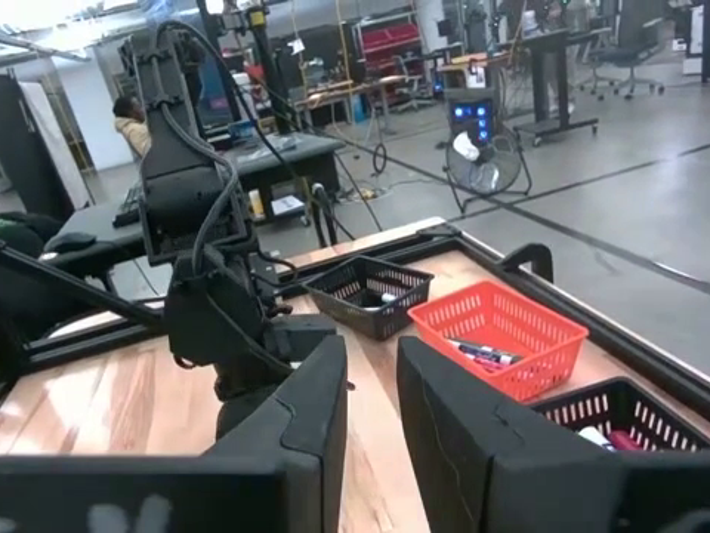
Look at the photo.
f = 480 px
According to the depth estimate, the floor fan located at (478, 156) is 11.7ft from the camera.
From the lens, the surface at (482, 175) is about 11.8ft away.
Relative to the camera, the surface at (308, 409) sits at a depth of 0.2ft.
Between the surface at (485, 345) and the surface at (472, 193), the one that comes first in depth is the surface at (485, 345).
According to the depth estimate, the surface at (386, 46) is 14.7ft from the camera.
